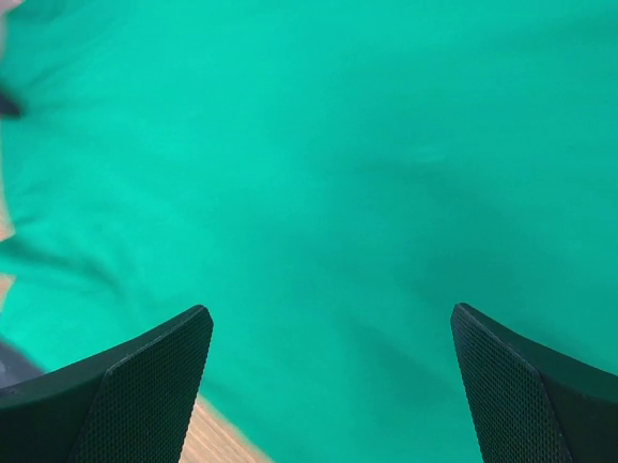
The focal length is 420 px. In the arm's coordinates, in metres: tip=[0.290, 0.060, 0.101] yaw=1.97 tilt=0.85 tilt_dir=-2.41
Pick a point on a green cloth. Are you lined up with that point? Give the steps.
Green cloth: pixel (324, 171)
Where the gripper would land, going straight down: (390, 281)
Error right in the image ≈ -0.037 m
Error up in the image ≈ 0.060 m
Image right, in the arm's axes = (cos(yaw), sin(yaw)) = (cos(1.97), sin(1.97)) = (-0.389, 0.921)
Image up, in the arm's axes = (-sin(yaw), cos(yaw)) = (-0.921, -0.389)
Move = error right × image right + error up × image up = -0.037 × (-0.389, 0.921) + 0.060 × (-0.921, -0.389) = (-0.041, -0.057) m
Goal = tip + move = (0.290, 0.060) + (-0.041, -0.057) = (0.249, 0.003) m
Length of the move = √((-0.041)² + (-0.057)²) = 0.070 m
Lined up (within 0.02 m)? 0.070 ≥ 0.02, so no
